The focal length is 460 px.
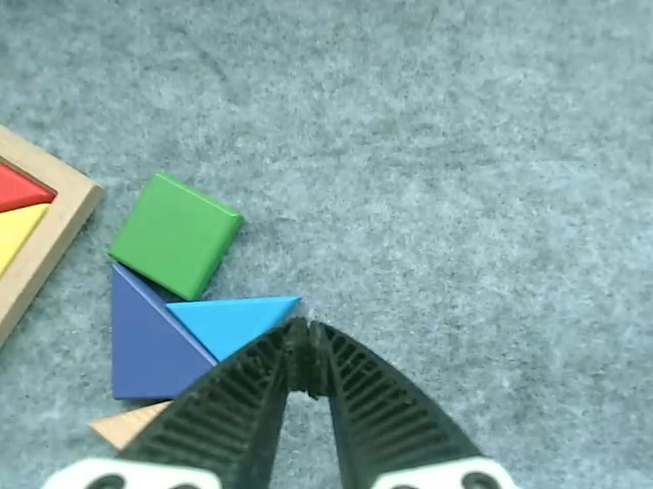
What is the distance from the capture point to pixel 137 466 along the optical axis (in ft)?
0.24

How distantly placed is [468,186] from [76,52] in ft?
0.52

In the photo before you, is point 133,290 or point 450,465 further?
point 133,290

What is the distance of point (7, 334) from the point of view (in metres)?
0.17

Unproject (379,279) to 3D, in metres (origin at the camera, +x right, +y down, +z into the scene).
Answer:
(0.014, 0.012, 0.164)

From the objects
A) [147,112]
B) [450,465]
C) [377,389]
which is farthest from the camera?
[147,112]

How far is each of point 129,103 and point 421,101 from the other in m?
0.11

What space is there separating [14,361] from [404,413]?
0.493 ft

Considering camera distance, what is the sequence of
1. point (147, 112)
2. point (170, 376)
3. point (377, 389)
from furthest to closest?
point (147, 112) → point (170, 376) → point (377, 389)

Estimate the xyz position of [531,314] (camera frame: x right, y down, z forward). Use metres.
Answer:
(0.067, 0.024, 0.161)

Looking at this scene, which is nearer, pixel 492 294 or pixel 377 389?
pixel 377 389

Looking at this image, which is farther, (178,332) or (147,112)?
(147,112)

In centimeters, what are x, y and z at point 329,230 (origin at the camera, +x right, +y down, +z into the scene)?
(-0.3, -0.5, 16.7)

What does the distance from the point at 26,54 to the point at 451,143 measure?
0.17m

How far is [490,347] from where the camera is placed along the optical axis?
0.523 ft

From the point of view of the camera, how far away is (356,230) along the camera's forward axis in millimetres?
167

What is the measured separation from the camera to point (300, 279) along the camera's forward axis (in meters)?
0.17

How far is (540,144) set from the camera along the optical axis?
0.17m

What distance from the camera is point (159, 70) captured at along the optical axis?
17.8cm

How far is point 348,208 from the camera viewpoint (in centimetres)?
16.9

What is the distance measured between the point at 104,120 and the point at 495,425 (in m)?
0.18

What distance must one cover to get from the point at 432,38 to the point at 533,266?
94 millimetres

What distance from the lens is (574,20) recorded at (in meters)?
0.18
